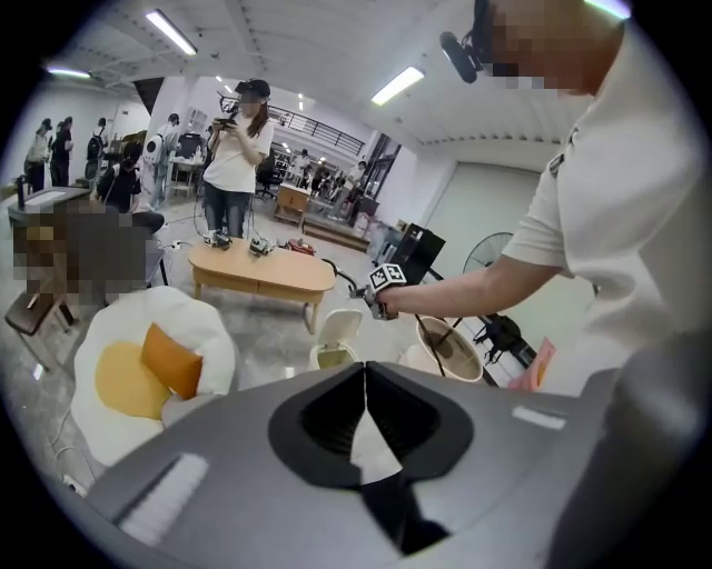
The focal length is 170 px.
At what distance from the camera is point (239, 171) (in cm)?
87.5

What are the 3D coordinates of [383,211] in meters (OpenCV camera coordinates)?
(0.687, -2.063, 4.515)

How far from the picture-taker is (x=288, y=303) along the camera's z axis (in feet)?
4.669

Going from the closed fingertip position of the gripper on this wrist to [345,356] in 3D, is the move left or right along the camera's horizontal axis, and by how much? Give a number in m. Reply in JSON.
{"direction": "left", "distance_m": 0.077}

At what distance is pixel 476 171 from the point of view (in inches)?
87.52

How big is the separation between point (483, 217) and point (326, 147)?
22.023 feet

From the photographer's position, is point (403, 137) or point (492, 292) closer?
point (492, 292)

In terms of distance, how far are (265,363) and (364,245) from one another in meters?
3.178

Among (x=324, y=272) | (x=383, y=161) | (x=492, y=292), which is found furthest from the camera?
(x=383, y=161)

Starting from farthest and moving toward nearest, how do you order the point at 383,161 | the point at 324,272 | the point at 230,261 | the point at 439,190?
the point at 383,161, the point at 439,190, the point at 324,272, the point at 230,261

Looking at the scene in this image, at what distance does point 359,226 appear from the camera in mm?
3878

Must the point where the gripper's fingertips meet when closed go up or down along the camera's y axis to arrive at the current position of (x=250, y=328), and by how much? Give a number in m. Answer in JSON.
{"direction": "down", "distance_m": 0.260}

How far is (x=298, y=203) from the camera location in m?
3.043

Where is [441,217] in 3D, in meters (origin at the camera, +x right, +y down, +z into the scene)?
(1.569, -1.285, 2.905)

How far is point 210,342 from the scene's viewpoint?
0.523m

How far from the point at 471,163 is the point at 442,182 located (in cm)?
65.6

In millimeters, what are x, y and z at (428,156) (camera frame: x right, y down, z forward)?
(1580, -2910, 3099)

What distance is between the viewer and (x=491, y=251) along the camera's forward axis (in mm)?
1228

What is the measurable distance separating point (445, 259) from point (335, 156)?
642.6cm

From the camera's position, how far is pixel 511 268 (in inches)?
10.91

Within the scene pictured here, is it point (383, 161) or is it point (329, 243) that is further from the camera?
point (383, 161)

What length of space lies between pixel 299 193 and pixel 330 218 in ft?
3.937

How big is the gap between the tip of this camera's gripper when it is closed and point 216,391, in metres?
0.704

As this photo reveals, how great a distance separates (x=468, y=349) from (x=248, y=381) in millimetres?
1636

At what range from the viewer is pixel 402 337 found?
5.557 ft

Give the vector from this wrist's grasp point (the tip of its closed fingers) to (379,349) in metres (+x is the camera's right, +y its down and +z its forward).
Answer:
(0.177, 0.526, 1.312)

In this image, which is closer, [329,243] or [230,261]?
[230,261]
